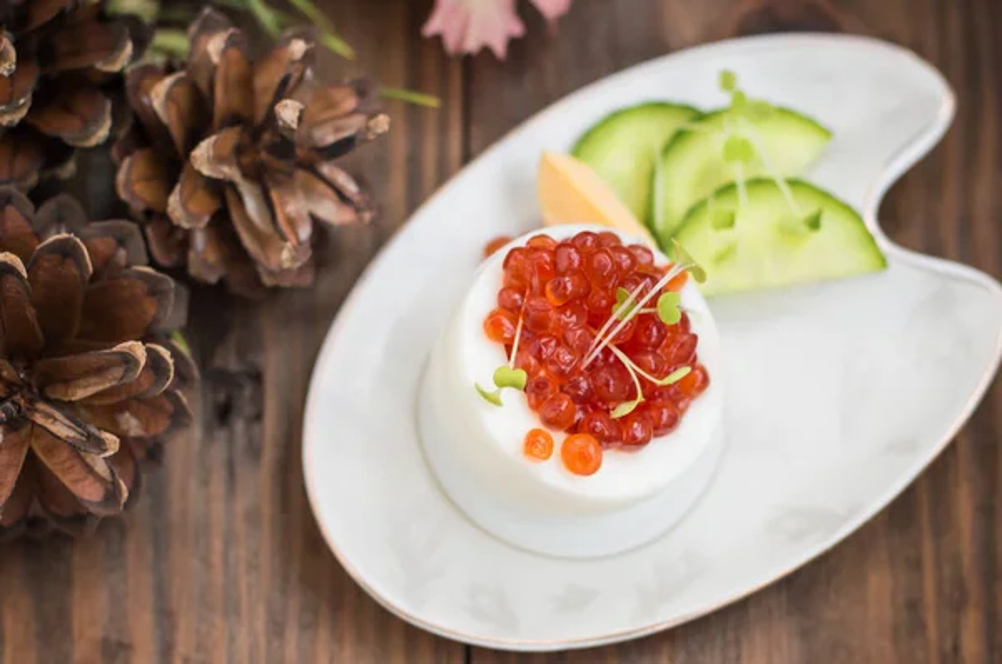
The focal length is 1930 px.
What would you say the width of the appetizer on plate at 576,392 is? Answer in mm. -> Around 52 mm
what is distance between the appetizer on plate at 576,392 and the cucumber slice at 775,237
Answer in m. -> Around 0.061 m
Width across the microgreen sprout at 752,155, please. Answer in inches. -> Around 0.3 in
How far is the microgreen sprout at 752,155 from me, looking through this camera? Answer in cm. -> Around 36.9 cm
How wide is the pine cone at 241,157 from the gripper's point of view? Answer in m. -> Around 0.050 m
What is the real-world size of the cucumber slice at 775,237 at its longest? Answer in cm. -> Around 3.8 cm
